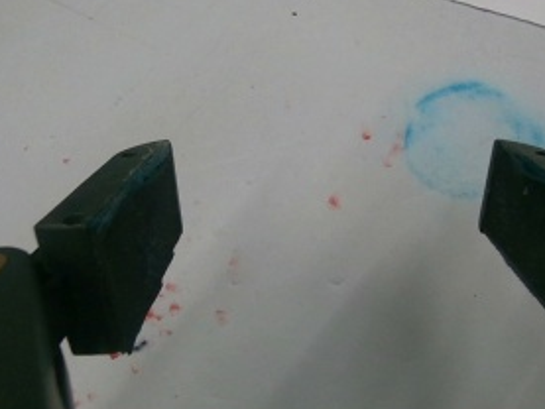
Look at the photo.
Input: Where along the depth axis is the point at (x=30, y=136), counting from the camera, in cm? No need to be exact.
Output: 23 centimetres.
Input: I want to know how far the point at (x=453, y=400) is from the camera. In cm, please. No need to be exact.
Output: 11 centimetres.
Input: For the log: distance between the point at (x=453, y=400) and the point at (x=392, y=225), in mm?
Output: 55 millimetres.
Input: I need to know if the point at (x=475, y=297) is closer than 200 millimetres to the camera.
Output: Yes.
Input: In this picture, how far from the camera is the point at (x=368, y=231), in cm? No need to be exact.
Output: 14 centimetres.
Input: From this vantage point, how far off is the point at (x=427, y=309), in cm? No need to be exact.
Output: 13 centimetres.
